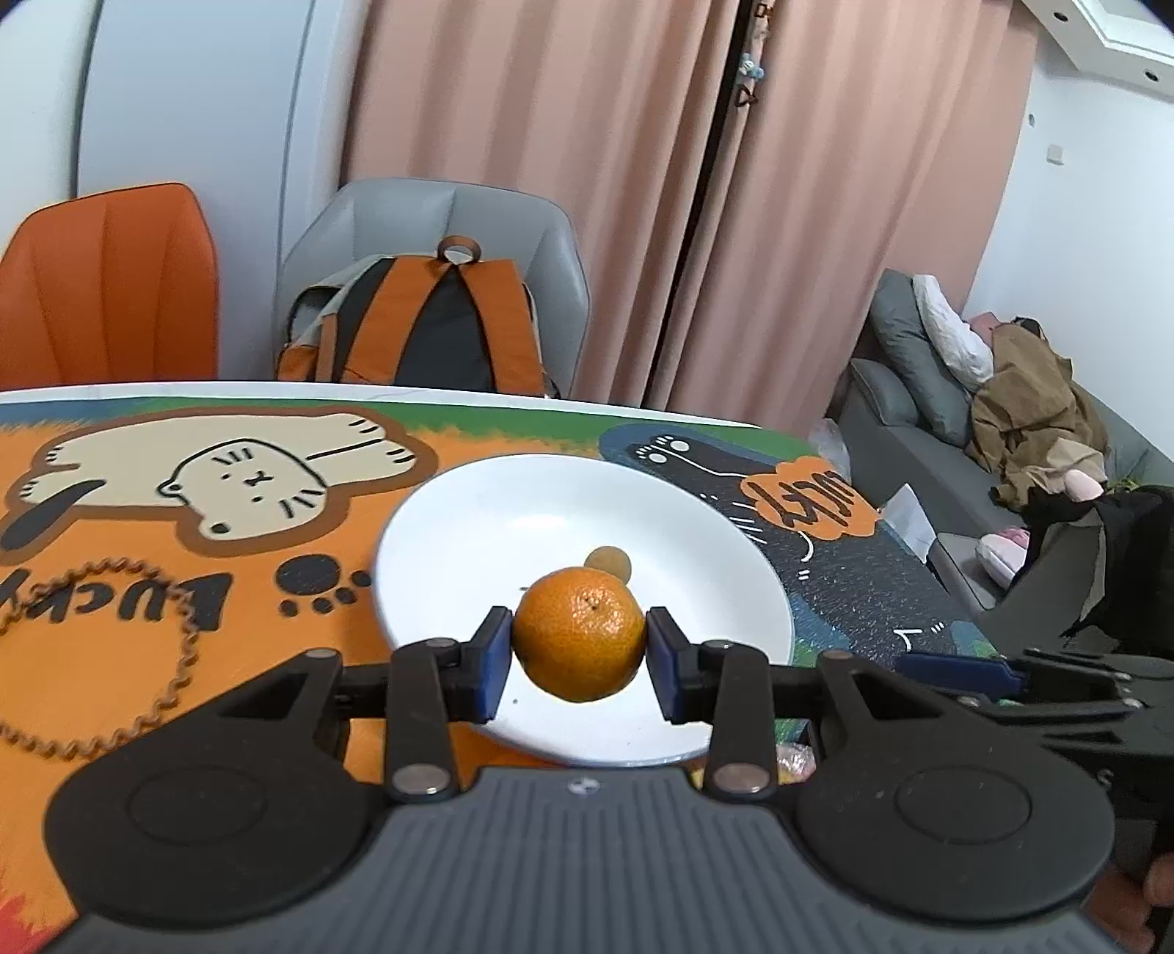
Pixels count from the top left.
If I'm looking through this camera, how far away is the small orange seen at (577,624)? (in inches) Approx. 5.0in.
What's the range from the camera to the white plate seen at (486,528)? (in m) Approx. 0.302m.
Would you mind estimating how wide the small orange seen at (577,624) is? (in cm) Approx. 3.2cm.
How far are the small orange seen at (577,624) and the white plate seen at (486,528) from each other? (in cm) Approx. 18.3cm.
